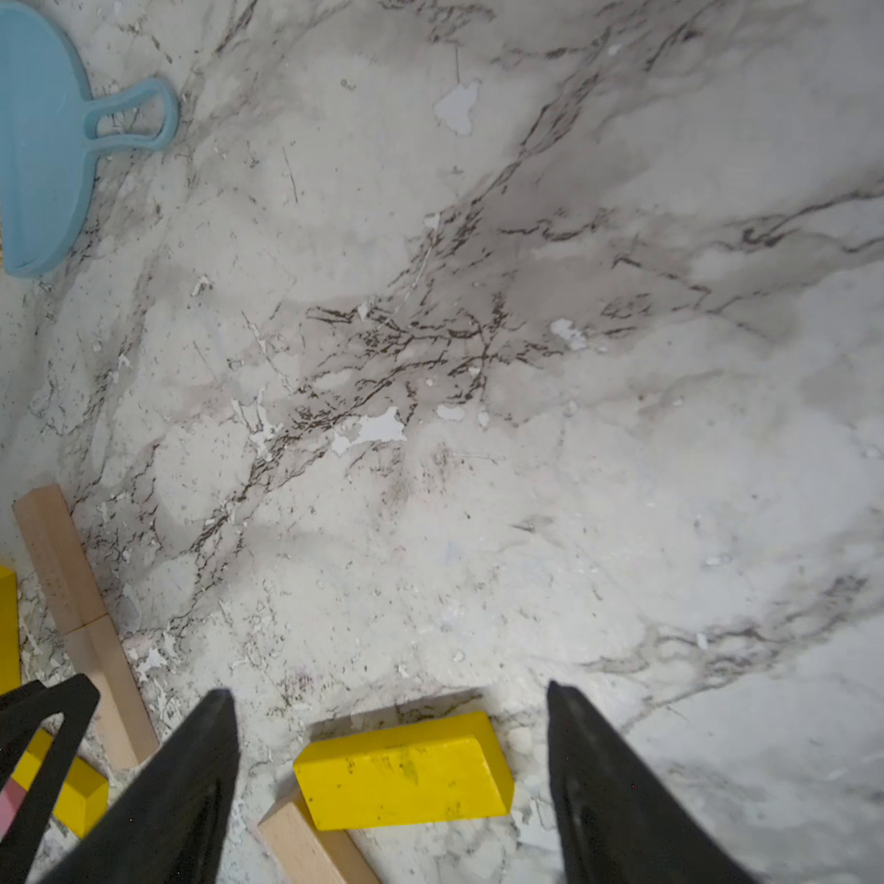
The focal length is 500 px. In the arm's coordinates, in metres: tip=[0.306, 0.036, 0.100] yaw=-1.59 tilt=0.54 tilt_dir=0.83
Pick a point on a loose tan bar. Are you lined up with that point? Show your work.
Loose tan bar: at (310, 843)
Going straight down, the gripper lands at: (487, 557)
Offset right in the picture ≈ -0.073 m
Offset up in the picture ≈ -0.130 m
Picture right, in the arm's axes = (cos(yaw), sin(yaw)) = (cos(-1.59), sin(-1.59)) = (-0.019, -1.000)
Picture up, in the arm's axes = (-sin(yaw), cos(yaw)) = (1.000, -0.019)
Move = offset right · picture right + offset up · picture up = -0.073 · (-0.019, -1.000) + (-0.130) · (1.000, -0.019) = (-0.129, 0.075) m
New position = tip + move = (0.306, 0.036) + (-0.129, 0.075) = (0.177, 0.111) m
Length of the move = √((-0.129)² + 0.075²) = 0.149 m
Lined up (within 0.02 m)? 0.149 ≥ 0.02, so no
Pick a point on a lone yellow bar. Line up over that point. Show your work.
Lone yellow bar: at (403, 767)
Going straight down, the gripper lands at: (487, 557)
Offset right in the picture ≈ -0.027 m
Offset up in the picture ≈ -0.081 m
Picture right, in the arm's axes = (cos(yaw), sin(yaw)) = (cos(-1.59), sin(-1.59)) = (-0.019, -1.000)
Picture up, in the arm's axes = (-sin(yaw), cos(yaw)) = (1.000, -0.019)
Move = offset right · picture right + offset up · picture up = -0.027 · (-0.019, -1.000) + (-0.081) · (1.000, -0.019) = (-0.080, 0.029) m
New position = tip + move = (0.306, 0.036) + (-0.080, 0.029) = (0.226, 0.065) m
Length of the move = √((-0.080)² + 0.029²) = 0.085 m
Lined up before moving (within 0.02 m)? 0.085 ≥ 0.02, so no
